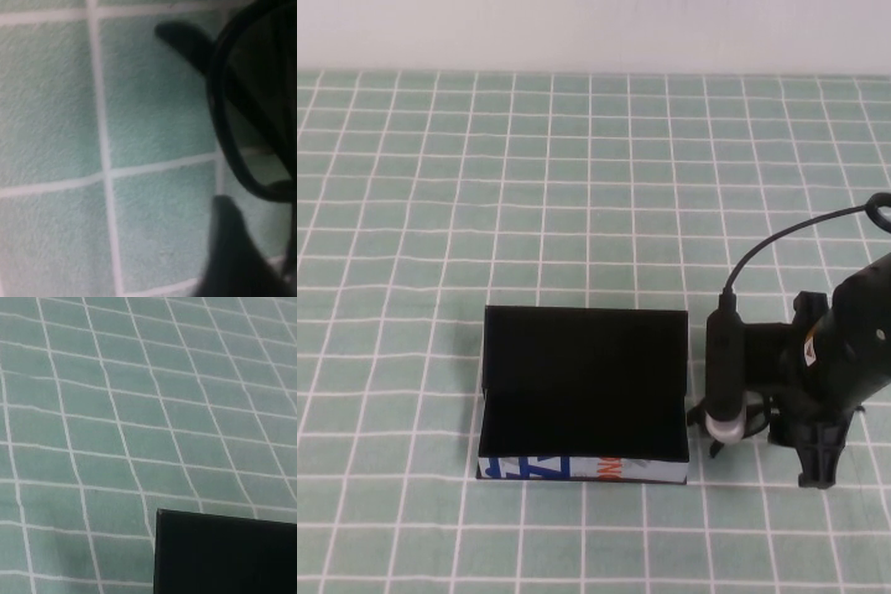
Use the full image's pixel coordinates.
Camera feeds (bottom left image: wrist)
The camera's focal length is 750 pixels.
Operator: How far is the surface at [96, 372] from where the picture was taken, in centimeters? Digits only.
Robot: 65.3
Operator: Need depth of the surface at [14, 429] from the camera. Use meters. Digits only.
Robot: 0.562
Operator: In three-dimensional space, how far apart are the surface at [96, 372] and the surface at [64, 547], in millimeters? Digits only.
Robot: 203
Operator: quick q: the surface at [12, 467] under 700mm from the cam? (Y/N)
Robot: Y
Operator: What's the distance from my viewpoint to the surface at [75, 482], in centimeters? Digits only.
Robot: 54.6
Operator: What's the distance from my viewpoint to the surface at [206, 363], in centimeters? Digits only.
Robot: 72.9
